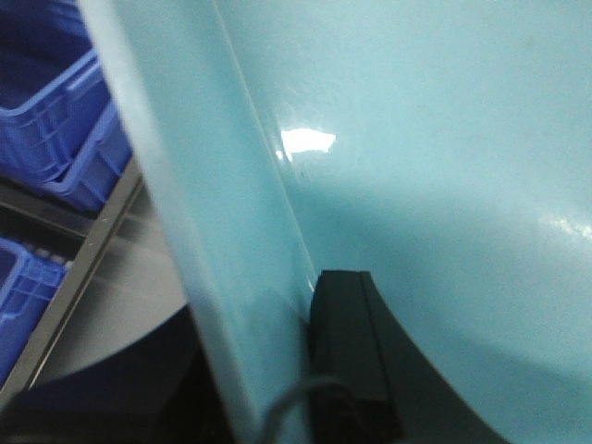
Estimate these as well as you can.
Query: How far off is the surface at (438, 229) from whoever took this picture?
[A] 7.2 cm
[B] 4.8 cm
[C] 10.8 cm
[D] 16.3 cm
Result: D
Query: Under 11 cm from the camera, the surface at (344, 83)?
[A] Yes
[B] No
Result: B
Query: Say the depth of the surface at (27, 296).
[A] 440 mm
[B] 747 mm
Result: B
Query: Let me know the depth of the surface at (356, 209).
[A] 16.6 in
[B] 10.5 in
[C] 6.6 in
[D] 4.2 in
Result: C
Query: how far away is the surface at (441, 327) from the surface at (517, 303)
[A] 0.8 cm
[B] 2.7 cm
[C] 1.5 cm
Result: B
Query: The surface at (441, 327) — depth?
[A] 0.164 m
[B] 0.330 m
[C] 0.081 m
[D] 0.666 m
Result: A
